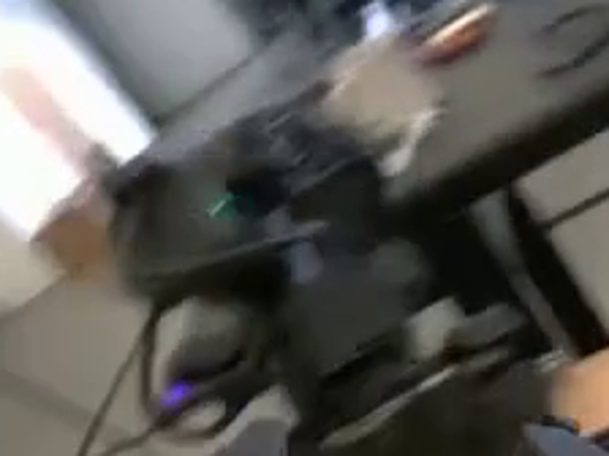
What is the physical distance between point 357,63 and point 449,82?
0.447 ft

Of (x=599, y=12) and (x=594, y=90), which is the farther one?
(x=599, y=12)

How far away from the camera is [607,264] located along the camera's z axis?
2.462m

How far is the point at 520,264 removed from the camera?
116.1 cm

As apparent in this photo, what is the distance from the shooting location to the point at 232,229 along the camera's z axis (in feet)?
1.512

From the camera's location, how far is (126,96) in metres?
5.923

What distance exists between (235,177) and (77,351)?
4.683 meters

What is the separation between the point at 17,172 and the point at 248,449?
602.4 centimetres

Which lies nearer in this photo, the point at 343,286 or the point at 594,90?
the point at 343,286

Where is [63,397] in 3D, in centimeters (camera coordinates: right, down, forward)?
(-121.5, 86.5, 442.9)

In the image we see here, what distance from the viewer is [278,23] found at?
564.3cm

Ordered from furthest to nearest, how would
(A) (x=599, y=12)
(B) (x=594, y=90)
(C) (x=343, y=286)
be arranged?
(A) (x=599, y=12), (B) (x=594, y=90), (C) (x=343, y=286)

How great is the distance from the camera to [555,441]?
0.313 ft

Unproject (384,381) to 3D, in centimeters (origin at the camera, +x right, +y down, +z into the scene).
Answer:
(4.0, 7.6, 42.8)

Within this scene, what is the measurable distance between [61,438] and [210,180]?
3.808 m

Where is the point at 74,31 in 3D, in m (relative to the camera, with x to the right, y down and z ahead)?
(-1.466, -1.249, 5.809)

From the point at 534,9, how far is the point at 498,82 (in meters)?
0.181

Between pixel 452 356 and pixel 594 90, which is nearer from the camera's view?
pixel 452 356

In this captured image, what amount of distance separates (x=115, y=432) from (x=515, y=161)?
3122 millimetres

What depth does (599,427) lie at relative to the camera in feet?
2.148

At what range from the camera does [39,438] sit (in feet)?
13.709

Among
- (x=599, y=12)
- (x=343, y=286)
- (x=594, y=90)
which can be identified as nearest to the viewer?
(x=343, y=286)

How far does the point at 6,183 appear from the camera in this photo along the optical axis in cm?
578.8
